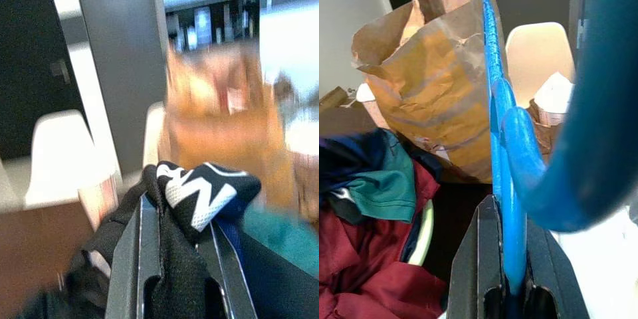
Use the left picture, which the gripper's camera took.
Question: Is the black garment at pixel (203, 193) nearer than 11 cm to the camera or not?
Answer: yes

